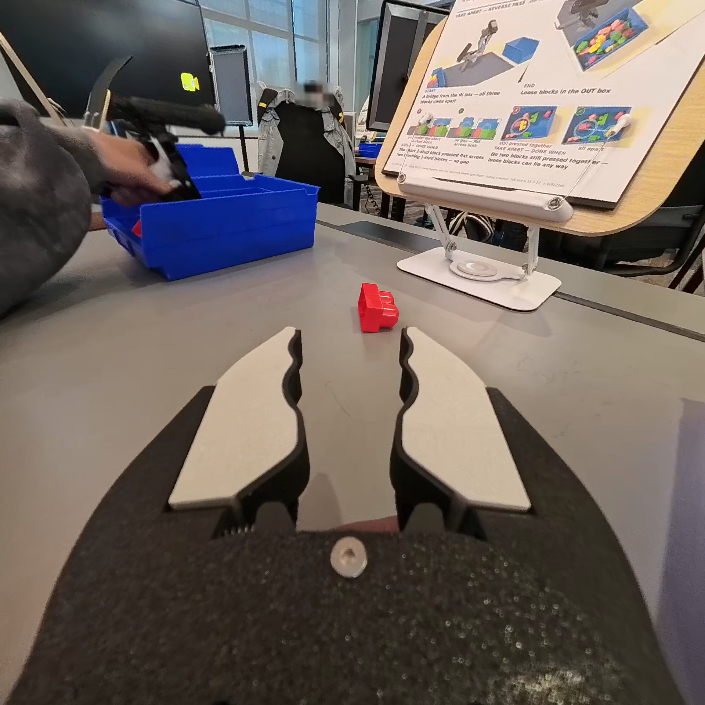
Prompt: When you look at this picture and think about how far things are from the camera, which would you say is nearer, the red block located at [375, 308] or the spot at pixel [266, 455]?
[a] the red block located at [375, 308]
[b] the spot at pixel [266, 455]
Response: [b]

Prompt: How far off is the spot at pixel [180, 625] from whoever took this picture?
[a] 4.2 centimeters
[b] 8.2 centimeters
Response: [a]

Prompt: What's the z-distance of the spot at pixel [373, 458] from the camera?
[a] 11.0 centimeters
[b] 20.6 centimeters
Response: [b]

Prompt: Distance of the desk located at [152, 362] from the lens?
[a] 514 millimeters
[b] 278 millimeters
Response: [b]

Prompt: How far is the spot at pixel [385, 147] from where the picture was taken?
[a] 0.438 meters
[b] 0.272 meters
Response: [a]

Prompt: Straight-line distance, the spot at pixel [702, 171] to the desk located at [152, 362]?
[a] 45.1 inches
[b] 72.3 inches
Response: [b]

